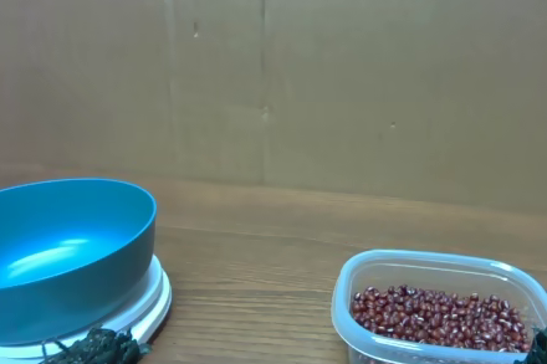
Straight-line range from the fingertips to the blue bowl @ column 44, row 262: 37.1 centimeters.
In the gripper's forward direction, the gap from the tips to the white scale @ column 152, row 308 measures 19.9 centimeters.
The red-brown beans @ column 435, row 317 is located 24.0 centimeters from the end effector's fingertips.
